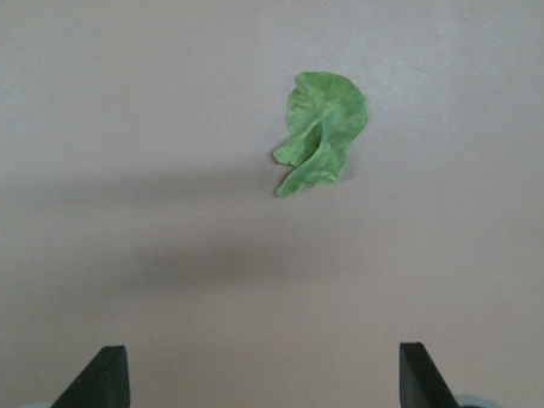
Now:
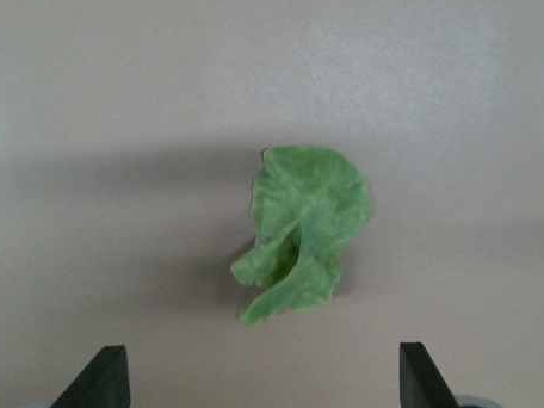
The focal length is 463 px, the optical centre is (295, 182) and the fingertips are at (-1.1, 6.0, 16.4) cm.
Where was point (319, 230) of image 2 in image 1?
[334, 127]
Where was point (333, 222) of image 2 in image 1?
[343, 123]
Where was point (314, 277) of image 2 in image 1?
[329, 159]
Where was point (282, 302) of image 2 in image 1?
[306, 177]
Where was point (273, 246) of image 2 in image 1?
[303, 135]
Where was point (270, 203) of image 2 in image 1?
[300, 111]
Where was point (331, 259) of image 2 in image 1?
[341, 151]
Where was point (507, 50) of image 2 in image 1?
[465, 10]
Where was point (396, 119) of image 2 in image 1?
[388, 57]
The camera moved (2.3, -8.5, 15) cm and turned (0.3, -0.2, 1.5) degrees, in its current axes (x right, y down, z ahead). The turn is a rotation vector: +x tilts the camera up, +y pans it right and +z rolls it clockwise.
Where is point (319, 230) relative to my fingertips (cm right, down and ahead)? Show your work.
Same point in image 1: (334, 127)
Lens distortion: small
Without the rotation = (334, 127) rotated by (-0.3, 0.2, -1.5) degrees = (334, 128)
Shift in y = 128 - 230 = -102 px
Pixels from centre = 128 - 182 = -54 px
Depth = (focal length · move down - pixels from centre · move ahead) / shift = (463 · (-8.5) - (-54) · 15) / (-102) = (-3935.5 - (-810)) / (-102) = -3125.5 / (-102) = 30.6 cm
Right of the camera = (x - centre x) · depth / focal length = (319 - 295) · 30.6 / 463 = 1.6 cm
Down from the camera = (y - centre y) · depth / focal length = (230 - 182) · 30.6 / 463 = 3.2 cm
From the fingertips = (right, down, depth) - fingertips = (1.6, 3.2, 30.6) - (-1.1, 6.0, 16.4) = (2.7, -2.8, 14.2) cm
If I closed now, would that point be between the fingertips? no
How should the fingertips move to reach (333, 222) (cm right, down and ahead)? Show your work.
Same point in image 1: (343, 123)
Lens distortion: small
Without the rotation = (343, 123) rotated by (-0.3, 0.2, -1.5) degrees = (343, 124)
Shift in y = 124 - 222 = -98 px
Pixels from centre = 124 - 182 = -58 px
Depth = (focal length · move down - pixels from centre · move ahead) / shift = (463 · (-8.5) - (-58) · 15) / (-98) = (-3935.5 - (-870)) / (-98) = -3065.5 / (-98) = 31.3 cm
Right of the camera = (x - centre x) · depth / focal length = (333 - 295) · 31.3 / 463 = 2.6 cm
Down from the camera = (y - centre y) · depth / focal length = (222 - 182) · 31.3 / 463 = 2.7 cm
From the fingertips = (right, down, depth) - fingertips = (2.6, 2.7, 31.3) - (-1.1, 6.0, 16.4) = (3.7, -3.3, 14.9) cm
If I closed now, would that point be between the fingertips? no
